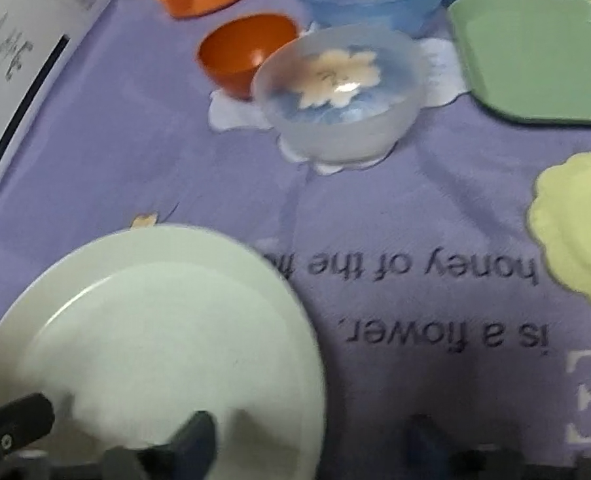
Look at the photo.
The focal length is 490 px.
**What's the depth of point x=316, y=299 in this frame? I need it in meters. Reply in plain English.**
The camera sees point x=316, y=299 at a depth of 0.209 meters.

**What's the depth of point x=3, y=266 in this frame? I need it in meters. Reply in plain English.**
The camera sees point x=3, y=266 at a depth of 0.280 meters.

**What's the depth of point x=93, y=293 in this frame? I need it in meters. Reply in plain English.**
The camera sees point x=93, y=293 at a depth of 0.230 meters.

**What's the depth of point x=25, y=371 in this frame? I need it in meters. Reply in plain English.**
The camera sees point x=25, y=371 at a depth of 0.213 meters.

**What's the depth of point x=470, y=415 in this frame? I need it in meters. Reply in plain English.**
The camera sees point x=470, y=415 at a depth of 0.166 meters.

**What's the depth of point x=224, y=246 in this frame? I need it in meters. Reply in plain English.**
The camera sees point x=224, y=246 at a depth of 0.213 meters.

